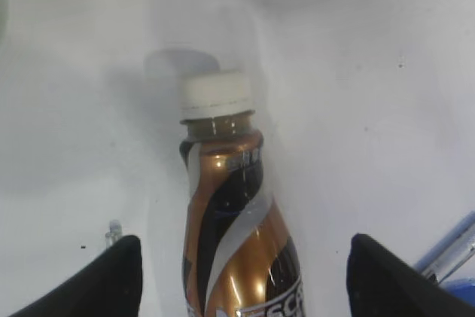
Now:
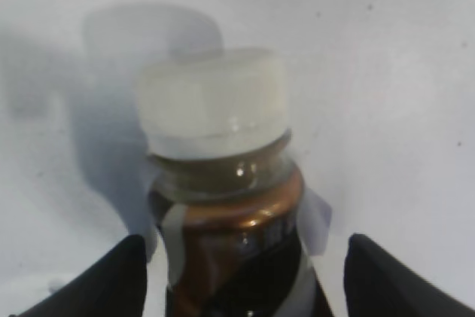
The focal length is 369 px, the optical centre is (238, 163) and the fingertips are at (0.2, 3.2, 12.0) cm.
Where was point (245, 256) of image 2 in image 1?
[230, 169]
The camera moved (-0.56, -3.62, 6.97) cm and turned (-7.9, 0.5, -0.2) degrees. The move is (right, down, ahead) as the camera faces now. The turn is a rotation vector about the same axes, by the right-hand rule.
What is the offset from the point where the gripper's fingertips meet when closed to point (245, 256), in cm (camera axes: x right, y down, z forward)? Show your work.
Match in image 1: (230, 169)
Lens distortion: small
Corrected for the turn = (230, 169) rotated by (7.9, -0.5, 0.2) degrees = (227, 118)
Shift in y = 118 - 256 = -138 px
Pixels from centre = 118 - 163 = -45 px
Depth = (focal length * move down - pixels from centre * move ahead) / shift = (369 * (-3.62) - (-45) * 6.97) / (-138) = (-1335.78 - (-313.65)) / (-138) = -1022.13 / (-138) = 7.4 cm
Right of the camera = (x - centre x) * depth / focal length = (245 - 238) * 7.4 / 369 = 0.1 cm
Down from the camera = (y - centre y) * depth / focal length = (256 - 163) * 7.4 / 369 = 1.9 cm
From the fingertips = (right, down, depth) - fingertips = (0.1, 1.9, 7.4) - (0.2, 3.2, 12.0) = (-0.1, -1.3, -4.6) cm
If I closed now, would that point be between the fingertips? no
